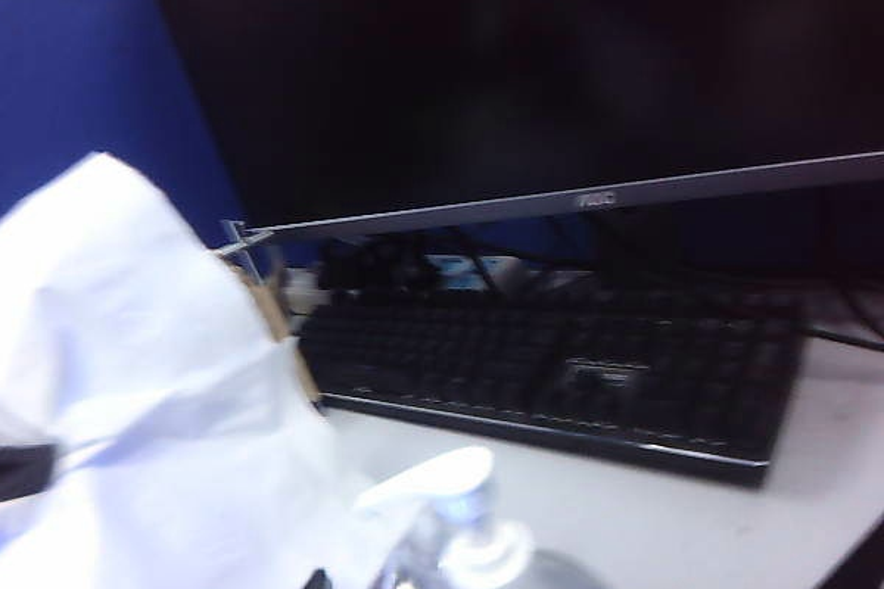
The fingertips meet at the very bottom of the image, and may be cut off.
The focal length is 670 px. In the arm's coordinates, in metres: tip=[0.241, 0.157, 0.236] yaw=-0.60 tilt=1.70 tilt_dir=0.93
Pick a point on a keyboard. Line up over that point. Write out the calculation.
Keyboard: pixel (634, 376)
Going straight down, the gripper lands: below the picture
Gap right in the picture ~ 0.097 m
Gap up in the picture ~ 0.303 m
Picture right, in the arm's axes = (cos(yaw), sin(yaw)) = (cos(-0.60), sin(-0.60)) = (0.825, -0.565)
Picture up, in the arm's axes = (-sin(yaw), cos(yaw)) = (0.565, 0.825)
Move = gap right * picture right + gap up * picture up = 0.097 * (0.825, -0.565) + 0.303 * (0.565, 0.825) = (0.251, 0.195) m
Goal = tip + move = (0.241, 0.157) + (0.251, 0.195) = (0.492, 0.352) m
Length of the move = sqrt(0.251**2 + 0.195**2) = 0.318 m
Already lined up (within 0.02 m)? 0.318 >= 0.02, so no
